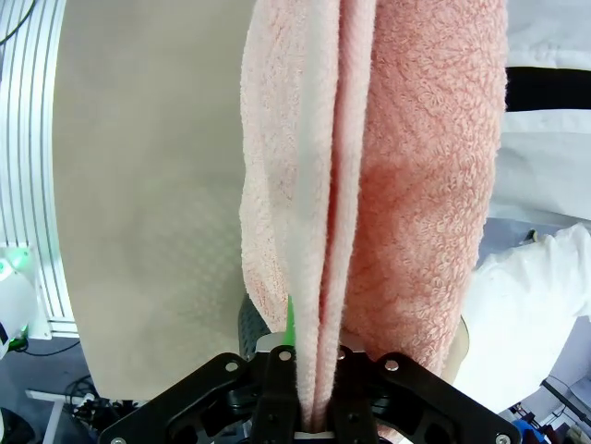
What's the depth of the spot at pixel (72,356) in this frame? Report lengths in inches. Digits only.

56.6

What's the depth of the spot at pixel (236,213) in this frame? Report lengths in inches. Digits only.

21.4

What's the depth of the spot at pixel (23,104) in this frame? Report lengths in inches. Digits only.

18.8

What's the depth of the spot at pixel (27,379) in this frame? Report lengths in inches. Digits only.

54.6

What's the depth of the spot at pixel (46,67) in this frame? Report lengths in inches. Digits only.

18.5

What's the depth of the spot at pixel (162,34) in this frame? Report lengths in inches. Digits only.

16.5

